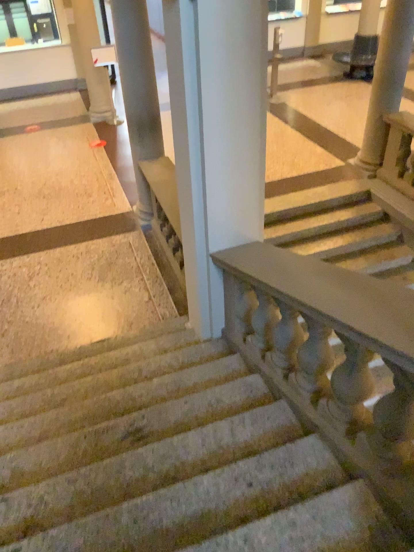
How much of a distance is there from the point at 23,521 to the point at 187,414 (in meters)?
1.00

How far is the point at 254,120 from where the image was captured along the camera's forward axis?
2.60 m

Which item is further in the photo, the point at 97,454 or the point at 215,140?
the point at 215,140

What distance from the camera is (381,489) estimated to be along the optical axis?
1.74 m

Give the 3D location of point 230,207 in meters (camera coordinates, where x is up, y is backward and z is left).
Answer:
(0.40, -2.90, -0.16)

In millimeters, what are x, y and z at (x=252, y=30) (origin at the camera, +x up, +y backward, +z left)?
(1231, -2344, -237)

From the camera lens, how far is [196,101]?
2510 mm

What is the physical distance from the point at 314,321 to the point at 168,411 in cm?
131

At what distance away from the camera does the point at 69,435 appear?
268cm

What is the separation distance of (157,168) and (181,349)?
2.17 m

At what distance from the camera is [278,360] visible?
2.69 m

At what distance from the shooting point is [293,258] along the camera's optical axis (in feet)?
8.42

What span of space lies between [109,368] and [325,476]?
2.00 meters

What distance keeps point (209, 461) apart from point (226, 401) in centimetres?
55

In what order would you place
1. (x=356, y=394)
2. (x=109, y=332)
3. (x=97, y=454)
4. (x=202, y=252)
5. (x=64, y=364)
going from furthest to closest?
(x=109, y=332) → (x=64, y=364) → (x=202, y=252) → (x=97, y=454) → (x=356, y=394)

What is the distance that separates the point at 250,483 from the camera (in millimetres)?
2002

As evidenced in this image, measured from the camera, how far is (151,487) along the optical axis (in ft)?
6.98

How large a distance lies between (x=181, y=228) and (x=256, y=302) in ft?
2.86

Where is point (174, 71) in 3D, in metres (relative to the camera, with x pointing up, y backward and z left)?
(1.06, -2.44, 0.17)

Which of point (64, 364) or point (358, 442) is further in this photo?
point (64, 364)

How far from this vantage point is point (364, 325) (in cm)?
157

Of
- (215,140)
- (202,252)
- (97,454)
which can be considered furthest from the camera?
(202,252)

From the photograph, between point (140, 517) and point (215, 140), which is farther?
point (215, 140)
